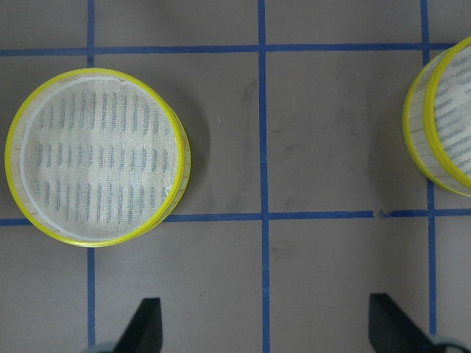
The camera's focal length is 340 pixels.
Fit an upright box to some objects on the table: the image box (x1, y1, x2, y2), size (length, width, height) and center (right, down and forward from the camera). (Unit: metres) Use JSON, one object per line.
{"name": "round yellow-rimmed container", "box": [5, 68, 191, 247], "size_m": [0.214, 0.212, 0.067], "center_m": [-0.170, -0.024, 0.444]}

